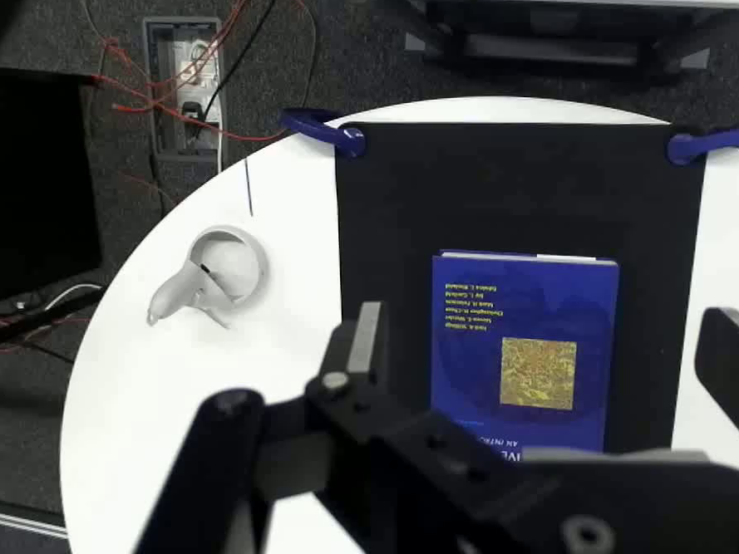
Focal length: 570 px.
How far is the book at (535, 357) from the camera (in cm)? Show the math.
Real span ≈ 18.1 cm
Edge pixels: (431, 352), (610, 362)
Span in pixels = √((610 - 431)² + (362 - 352)²) = 179 px
Distance = focal length · real span / span in pixels = 570 · 18.1 / 179 = 57.6 cm
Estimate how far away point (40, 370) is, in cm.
170.8
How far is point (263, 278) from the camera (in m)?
0.660
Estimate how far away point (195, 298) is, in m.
0.608
